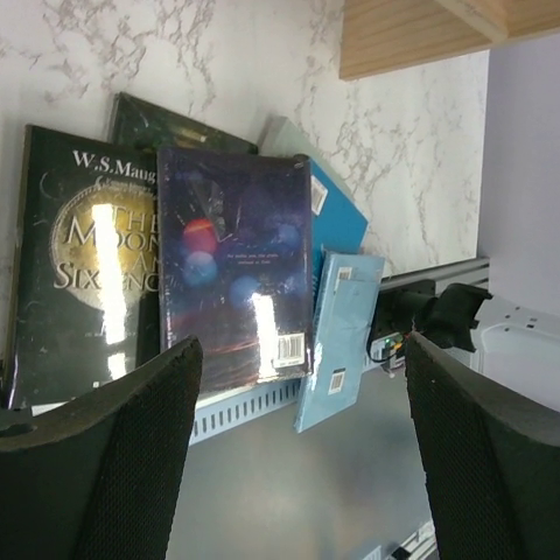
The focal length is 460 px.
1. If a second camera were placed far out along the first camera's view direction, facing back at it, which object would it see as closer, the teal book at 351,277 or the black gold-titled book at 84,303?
the teal book
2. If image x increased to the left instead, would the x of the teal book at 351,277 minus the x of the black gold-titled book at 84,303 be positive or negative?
negative
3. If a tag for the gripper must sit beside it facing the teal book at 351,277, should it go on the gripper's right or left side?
right
